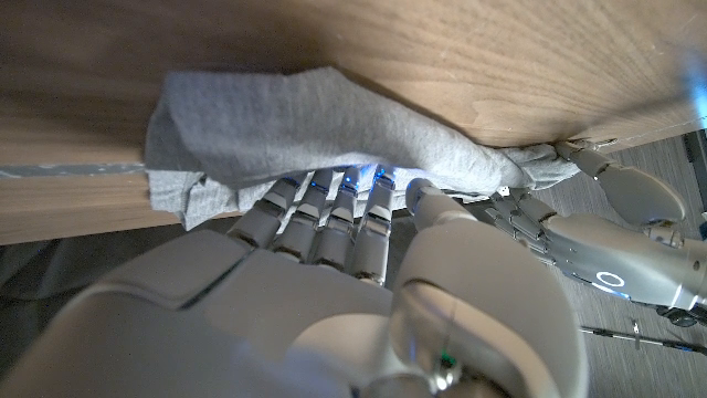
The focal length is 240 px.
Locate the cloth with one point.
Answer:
(299, 123)

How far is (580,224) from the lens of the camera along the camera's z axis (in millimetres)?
234

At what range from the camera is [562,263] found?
25.3 centimetres

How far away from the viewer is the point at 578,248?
23.2cm

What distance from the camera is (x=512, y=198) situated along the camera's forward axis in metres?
0.302

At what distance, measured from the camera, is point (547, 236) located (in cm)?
25.3

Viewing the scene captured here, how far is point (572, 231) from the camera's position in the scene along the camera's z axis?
233 millimetres

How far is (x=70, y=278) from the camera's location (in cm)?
30.0
